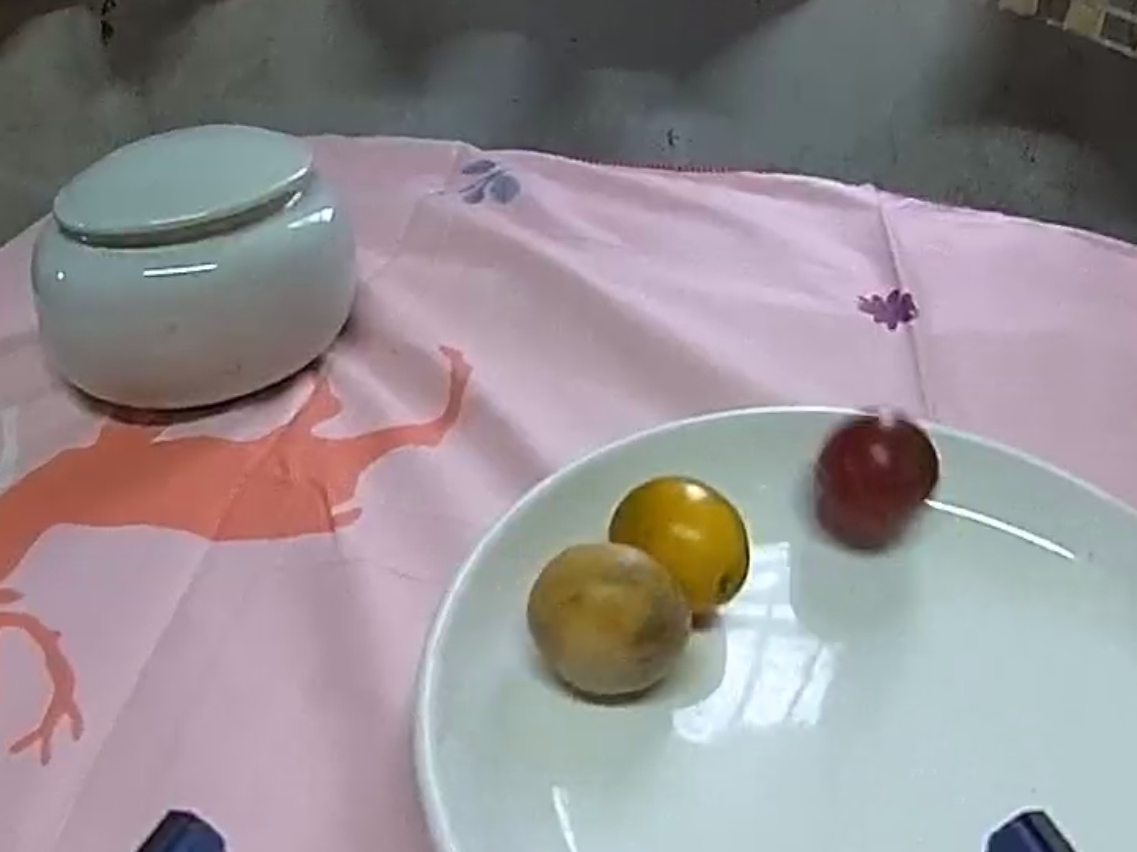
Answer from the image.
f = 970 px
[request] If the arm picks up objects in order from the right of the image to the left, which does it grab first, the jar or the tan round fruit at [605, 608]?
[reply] the tan round fruit
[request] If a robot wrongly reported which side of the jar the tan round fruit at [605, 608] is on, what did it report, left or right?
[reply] left
